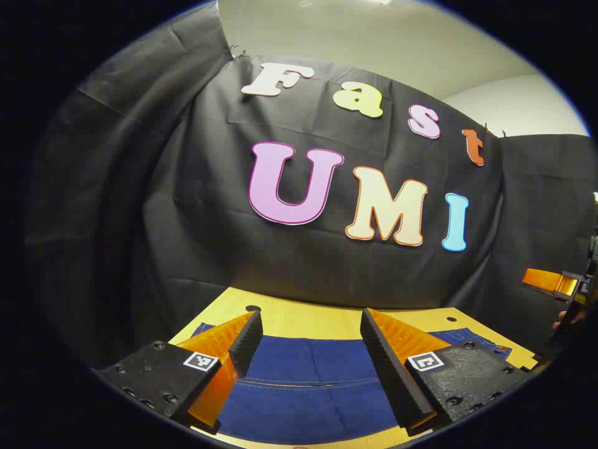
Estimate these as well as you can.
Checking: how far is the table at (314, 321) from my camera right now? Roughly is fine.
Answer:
Approximately 0.55 m.
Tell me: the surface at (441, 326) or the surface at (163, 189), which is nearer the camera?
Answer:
The surface at (441, 326).
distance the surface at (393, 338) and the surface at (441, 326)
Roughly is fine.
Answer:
Approximately 0.72 m.
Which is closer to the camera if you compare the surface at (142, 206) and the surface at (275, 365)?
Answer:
The surface at (275, 365).
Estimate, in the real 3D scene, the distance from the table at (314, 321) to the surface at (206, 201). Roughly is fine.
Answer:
Approximately 0.59 m.
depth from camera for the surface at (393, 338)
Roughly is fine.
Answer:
Approximately 0.09 m.
